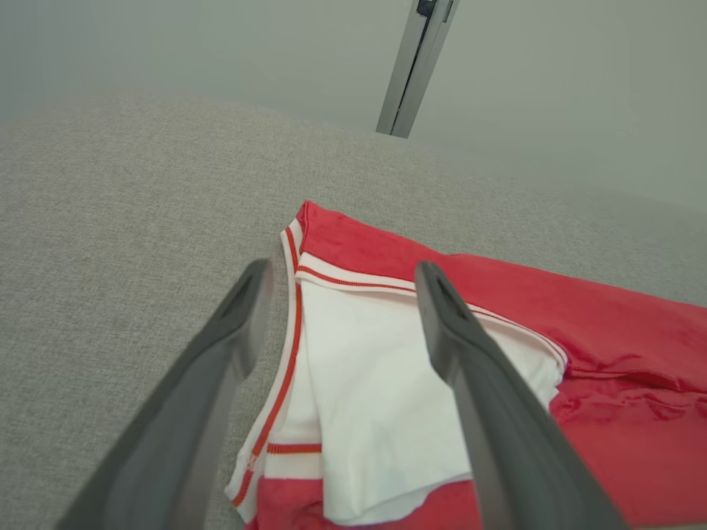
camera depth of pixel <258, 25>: 0.613 m
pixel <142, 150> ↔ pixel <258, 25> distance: 0.466 m
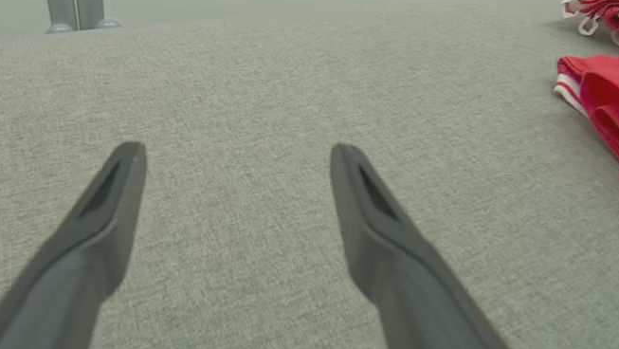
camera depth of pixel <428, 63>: 0.338 m
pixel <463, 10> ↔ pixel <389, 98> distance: 0.228 m
